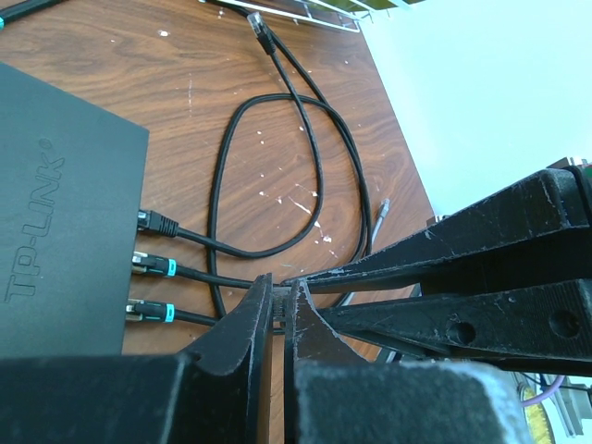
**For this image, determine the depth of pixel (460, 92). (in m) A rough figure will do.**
0.72m.

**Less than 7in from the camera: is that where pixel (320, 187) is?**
No.

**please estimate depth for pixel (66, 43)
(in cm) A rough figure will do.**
23cm.

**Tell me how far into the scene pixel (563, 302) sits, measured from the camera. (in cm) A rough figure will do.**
11cm.

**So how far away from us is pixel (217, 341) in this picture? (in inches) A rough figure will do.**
3in.

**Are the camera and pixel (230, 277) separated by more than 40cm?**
No.

